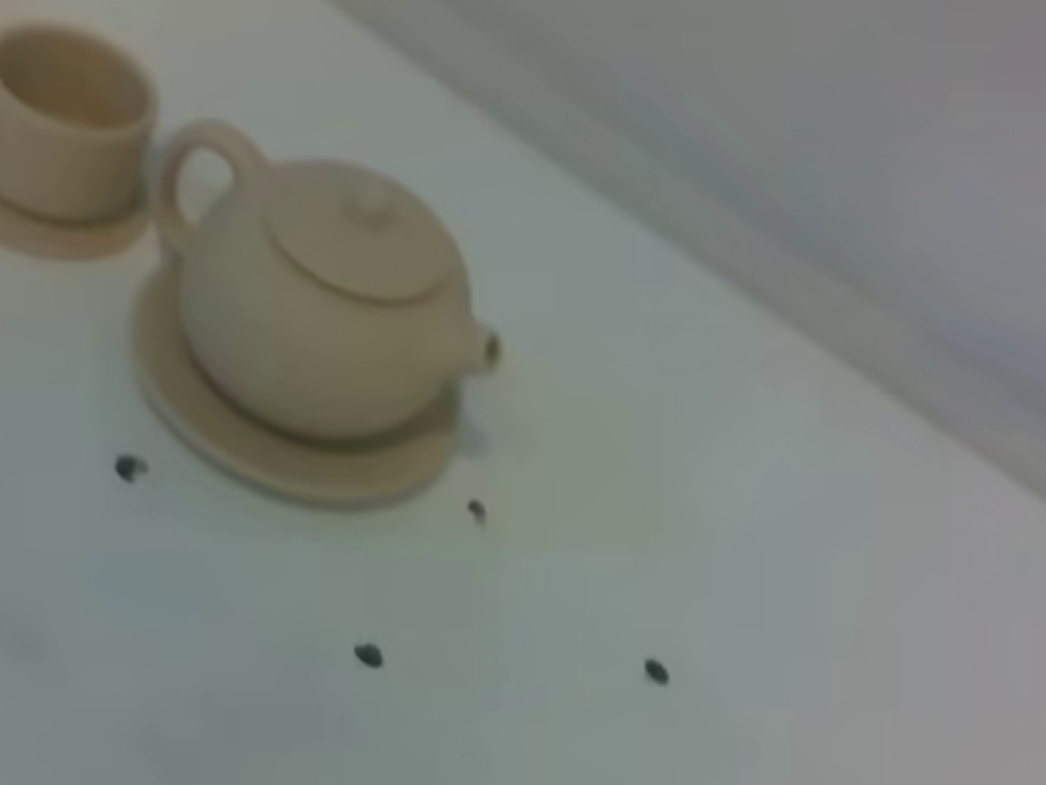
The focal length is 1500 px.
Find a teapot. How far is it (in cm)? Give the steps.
Location: (326, 284)
Endpoints: (260, 151), (382, 430)
Size in the image = √((382 - 260)² + (430 - 151)²) = 305 px
Real size ≈ 8.8 cm
Distance = focal length × real size / size in the image = 1500 × 8.8 / 305 = 43.3 cm
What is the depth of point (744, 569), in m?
0.491
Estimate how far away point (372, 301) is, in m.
0.409
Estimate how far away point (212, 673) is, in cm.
39.4
